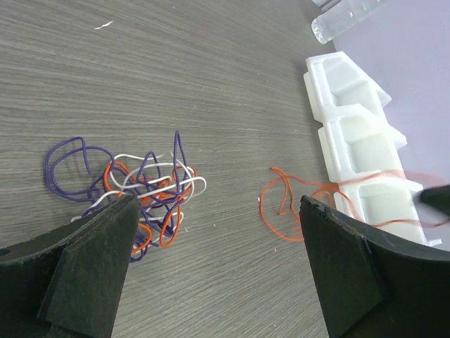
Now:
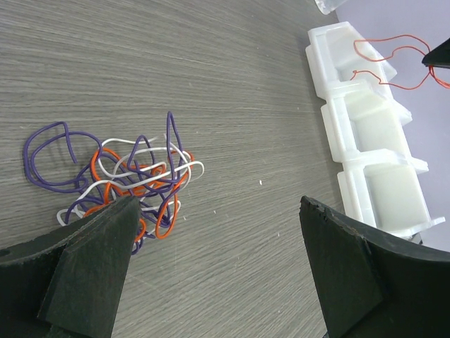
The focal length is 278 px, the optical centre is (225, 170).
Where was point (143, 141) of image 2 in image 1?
[151, 157]
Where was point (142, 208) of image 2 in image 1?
[148, 217]
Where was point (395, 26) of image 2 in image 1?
[388, 56]
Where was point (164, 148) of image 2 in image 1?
[170, 164]
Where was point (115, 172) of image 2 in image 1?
[125, 184]
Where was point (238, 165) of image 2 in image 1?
[238, 182]
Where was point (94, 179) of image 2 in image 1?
[106, 190]
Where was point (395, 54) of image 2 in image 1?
[390, 82]
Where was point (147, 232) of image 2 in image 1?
[152, 241]
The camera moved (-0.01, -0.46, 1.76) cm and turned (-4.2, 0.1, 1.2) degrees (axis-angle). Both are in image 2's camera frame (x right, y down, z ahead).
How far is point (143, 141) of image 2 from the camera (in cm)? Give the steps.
Same point in image 1: (151, 157)
Lens distortion: small
Corrected for the turn = (151, 157) rotated by (4.2, -0.1, -1.2) degrees = (150, 138)
Parallax in x = 150 - 143 = 7 px, too small to triangulate
Depth ≈ 22.3 cm
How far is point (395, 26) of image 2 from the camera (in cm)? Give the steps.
Same point in image 1: (388, 56)
Lens distortion: small
Corrected for the turn = (388, 56) rotated by (4.2, -0.1, -1.2) degrees = (390, 28)
Parallax in x = 390 - 395 = -5 px, too small to triangulate
Depth ≈ 68.3 cm
